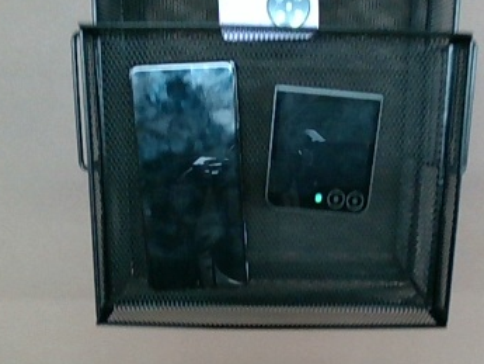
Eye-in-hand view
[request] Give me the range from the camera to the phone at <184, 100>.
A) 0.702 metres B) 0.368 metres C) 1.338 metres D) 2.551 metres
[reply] B) 0.368 metres
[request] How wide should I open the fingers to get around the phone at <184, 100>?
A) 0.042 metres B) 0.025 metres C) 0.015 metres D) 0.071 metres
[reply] D) 0.071 metres
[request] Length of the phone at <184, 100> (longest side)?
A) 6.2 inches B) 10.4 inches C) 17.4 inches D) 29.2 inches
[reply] A) 6.2 inches
